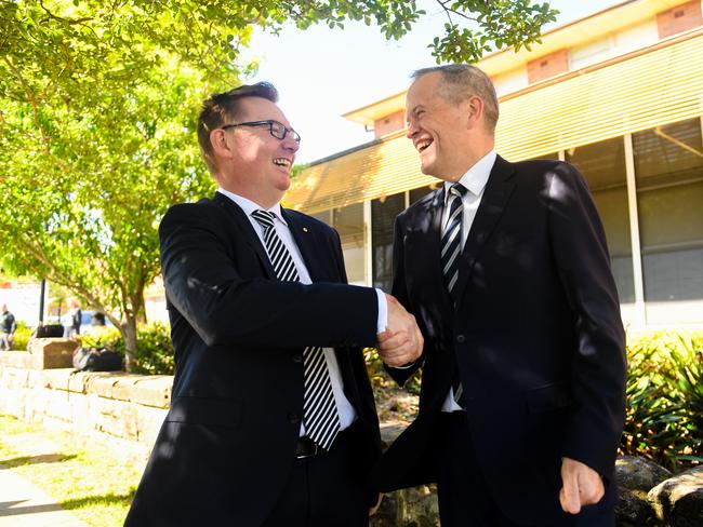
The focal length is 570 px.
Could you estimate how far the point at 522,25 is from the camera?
4723 millimetres

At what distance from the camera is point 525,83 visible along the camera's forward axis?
2089 centimetres

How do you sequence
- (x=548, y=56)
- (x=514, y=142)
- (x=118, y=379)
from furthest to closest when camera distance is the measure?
(x=548, y=56)
(x=514, y=142)
(x=118, y=379)

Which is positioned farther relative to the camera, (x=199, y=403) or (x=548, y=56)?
(x=548, y=56)

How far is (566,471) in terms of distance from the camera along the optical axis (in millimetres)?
1645

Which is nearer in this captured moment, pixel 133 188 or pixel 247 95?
pixel 247 95

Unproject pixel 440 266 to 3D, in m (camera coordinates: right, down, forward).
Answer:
(0.33, 0.01, 2.11)

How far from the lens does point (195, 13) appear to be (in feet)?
18.3

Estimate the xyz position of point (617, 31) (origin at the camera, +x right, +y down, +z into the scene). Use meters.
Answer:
(8.62, -7.54, 18.61)

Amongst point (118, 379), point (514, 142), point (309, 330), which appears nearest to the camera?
point (309, 330)

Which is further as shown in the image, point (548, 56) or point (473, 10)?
point (548, 56)

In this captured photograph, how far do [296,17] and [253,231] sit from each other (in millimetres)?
3555

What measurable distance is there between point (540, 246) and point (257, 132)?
124 centimetres

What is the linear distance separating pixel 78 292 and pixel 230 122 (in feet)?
29.8

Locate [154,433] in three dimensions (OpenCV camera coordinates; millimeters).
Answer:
(-2005, 1730, 5820)

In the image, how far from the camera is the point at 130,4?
5.39m

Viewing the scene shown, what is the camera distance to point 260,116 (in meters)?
2.41

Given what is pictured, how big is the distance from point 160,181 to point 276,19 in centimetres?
442

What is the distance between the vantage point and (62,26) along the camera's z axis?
4.87 meters

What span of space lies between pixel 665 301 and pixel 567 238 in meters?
10.4

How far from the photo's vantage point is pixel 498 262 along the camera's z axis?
1.92 meters

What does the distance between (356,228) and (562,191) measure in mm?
15362

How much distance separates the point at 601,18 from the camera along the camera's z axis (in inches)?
710
